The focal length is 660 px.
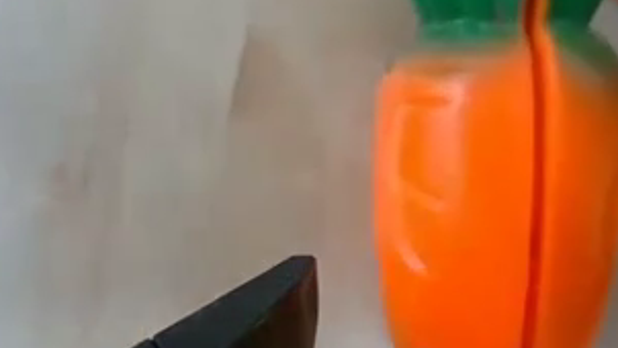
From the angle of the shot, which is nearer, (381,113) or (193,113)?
(381,113)

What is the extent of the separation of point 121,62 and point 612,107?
0.085 meters

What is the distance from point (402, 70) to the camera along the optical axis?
95 millimetres

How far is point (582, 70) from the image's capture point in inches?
3.24

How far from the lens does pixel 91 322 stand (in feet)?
0.440

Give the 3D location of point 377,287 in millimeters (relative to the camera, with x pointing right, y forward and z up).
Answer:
(13, 126, -22)

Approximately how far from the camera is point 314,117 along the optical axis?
12.3cm

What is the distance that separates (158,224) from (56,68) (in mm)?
32

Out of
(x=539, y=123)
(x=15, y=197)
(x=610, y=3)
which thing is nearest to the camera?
(x=539, y=123)

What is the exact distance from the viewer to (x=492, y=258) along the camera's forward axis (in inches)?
3.32

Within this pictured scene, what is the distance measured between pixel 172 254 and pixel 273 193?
22mm

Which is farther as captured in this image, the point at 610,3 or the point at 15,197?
the point at 15,197

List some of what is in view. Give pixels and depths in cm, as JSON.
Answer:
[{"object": "orange toy carrot", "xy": [504, 252], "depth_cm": 8.4}]

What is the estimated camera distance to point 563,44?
0.082 meters

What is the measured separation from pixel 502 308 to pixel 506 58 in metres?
0.033

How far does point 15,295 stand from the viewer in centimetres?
13.5

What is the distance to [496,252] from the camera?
84 mm

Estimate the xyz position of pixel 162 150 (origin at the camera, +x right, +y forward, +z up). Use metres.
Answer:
(-0.025, 0.128, 0.004)
